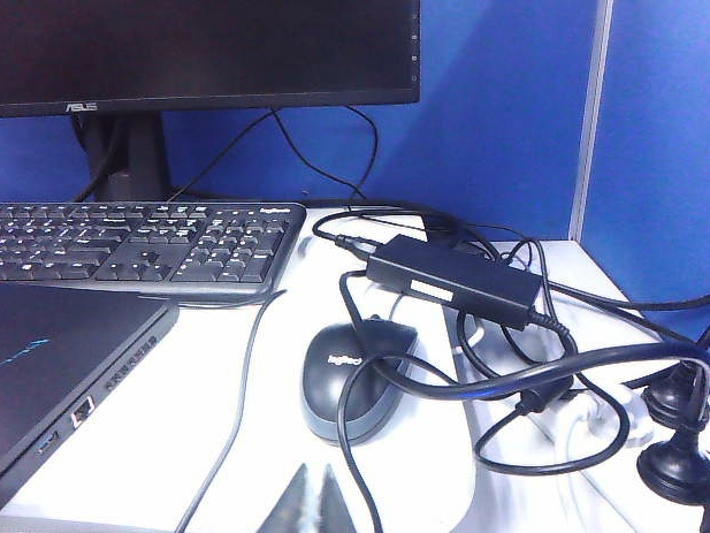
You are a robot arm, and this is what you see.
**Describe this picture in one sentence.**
A white desk against a blue partition holds an ASUS monitor, a black keyboard, part of a dark laptop, a Logitech mouse and a tangle of black cables with a power adapter.

**Need depth of the surface at <387, 425> from the camera. Give it in cm. Digits only.**
28.2

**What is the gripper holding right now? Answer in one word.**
Nothing

**Please report the distance between the lens and the spot at <453, 279>. Give it in cm. Digits only.**
40.4

**How far back from the lens is the surface at <523, 341>, in cm? Digits only.**
45.0

**Could you estimate how far the surface at <685, 144> is from the camera, in cm? Digits only.**
41.8

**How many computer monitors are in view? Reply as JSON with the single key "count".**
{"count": 1}

